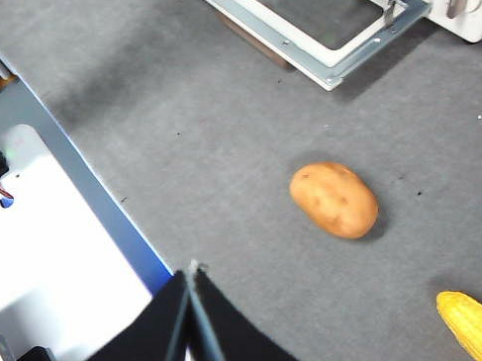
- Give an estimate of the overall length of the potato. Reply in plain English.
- Best guess, 3.4 inches.
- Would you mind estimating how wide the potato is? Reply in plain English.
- That'd be about 2.4 inches.
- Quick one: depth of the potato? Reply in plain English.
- 17.1 inches from the camera.
